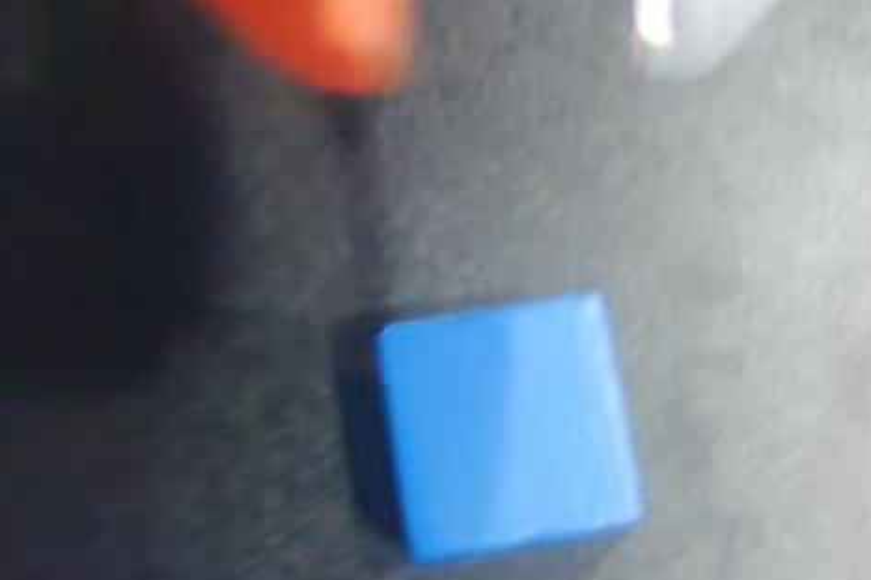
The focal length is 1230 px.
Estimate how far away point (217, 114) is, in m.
0.21
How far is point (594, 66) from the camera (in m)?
0.21
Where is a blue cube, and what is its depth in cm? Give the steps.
Position in the image: (502, 394)
Edges: (489, 310), (527, 543)
Size in pixels = √((527 - 489)² + (543 - 310)²) = 236 px
True size ≈ 3.1 cm
Depth = focal length × true size / size in pixels = 1230 × 3.1 / 236 = 16.2 cm
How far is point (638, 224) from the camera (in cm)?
20.2
